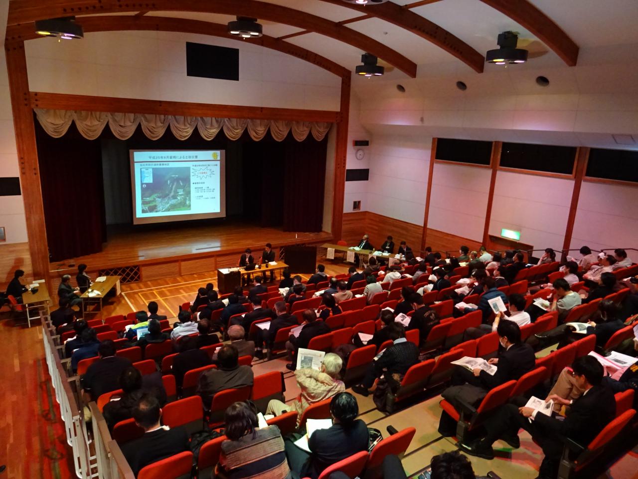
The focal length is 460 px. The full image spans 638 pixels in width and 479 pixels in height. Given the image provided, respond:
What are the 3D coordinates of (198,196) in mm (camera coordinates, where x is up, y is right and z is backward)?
(1284, -3599, -13695)

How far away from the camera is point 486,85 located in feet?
34.5

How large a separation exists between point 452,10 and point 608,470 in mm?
7430

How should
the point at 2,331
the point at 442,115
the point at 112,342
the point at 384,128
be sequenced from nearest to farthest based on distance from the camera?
the point at 112,342 < the point at 2,331 < the point at 442,115 < the point at 384,128

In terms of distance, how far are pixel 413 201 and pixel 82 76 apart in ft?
30.4

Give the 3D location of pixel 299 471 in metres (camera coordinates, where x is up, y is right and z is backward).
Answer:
(-1.58, -0.13, -3.13)

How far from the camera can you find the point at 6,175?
923 cm

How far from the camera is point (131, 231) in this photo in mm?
13867

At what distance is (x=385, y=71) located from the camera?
1213 centimetres

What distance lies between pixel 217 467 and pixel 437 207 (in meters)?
11.5

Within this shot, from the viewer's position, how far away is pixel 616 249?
28.4 ft

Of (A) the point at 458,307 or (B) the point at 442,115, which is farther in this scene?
(B) the point at 442,115

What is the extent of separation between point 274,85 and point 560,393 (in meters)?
10.6

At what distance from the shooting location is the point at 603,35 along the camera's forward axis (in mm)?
7445

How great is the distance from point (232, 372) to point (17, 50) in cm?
855

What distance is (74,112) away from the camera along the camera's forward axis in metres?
9.91

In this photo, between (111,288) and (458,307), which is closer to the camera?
(458,307)

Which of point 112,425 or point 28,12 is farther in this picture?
point 28,12

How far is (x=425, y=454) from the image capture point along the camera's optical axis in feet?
12.4

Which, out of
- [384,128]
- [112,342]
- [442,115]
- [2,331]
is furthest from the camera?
[384,128]

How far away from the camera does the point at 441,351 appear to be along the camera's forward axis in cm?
585

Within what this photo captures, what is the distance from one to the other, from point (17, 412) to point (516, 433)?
18.6 ft

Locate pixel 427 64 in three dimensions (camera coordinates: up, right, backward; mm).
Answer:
(4169, 2587, -10977)
